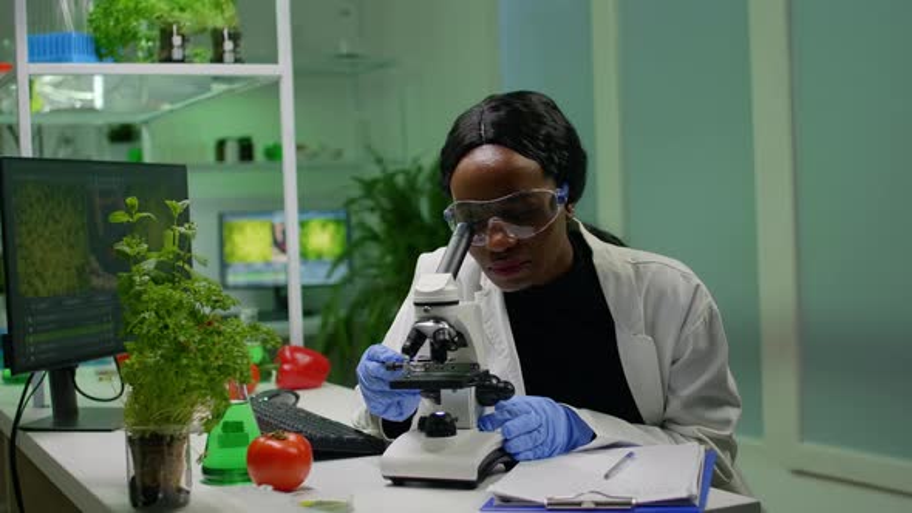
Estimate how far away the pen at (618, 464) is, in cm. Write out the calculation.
Opposite edges: (603, 479), (633, 451)
Real size across the line of sight ≈ 5.5 cm
Apparent size = √((633 − 603)² + (479 − 451)²) = 41 px
Focal length ≈ 1120 px
Depth = focal length × real size ÷ apparent size = 1120 × 5.5 ÷ 41 = 150.2 cm
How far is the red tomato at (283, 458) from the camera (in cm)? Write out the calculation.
Opposite edges: (246, 461), (313, 461)
Real size across the line of sight ≈ 9.4 cm
Apparent size = 313 − 246 = 67 px
Depth = focal length × real size ÷ apparent size = 1120 × 9.4 ÷ 67 = 157.1 cm
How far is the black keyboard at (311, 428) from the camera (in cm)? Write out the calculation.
Opposite edges: (252, 402), (383, 452)
Real size across the line of sight ≈ 23.5 cm
Apparent size = √((383 − 252)² + (452 − 402)²) = 140 px
Depth = focal length × real size ÷ apparent size = 1120 × 23.5 ÷ 140 = 188.0 cm
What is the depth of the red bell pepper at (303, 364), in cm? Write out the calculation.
Opposite edges: (277, 367), (330, 367)
Real size across the line of sight ≈ 12.8 cm
Apparent size = 330 − 277 = 53 px
Depth = focal length × real size ÷ apparent size = 1120 × 12.8 ÷ 53 = 270.5 cm
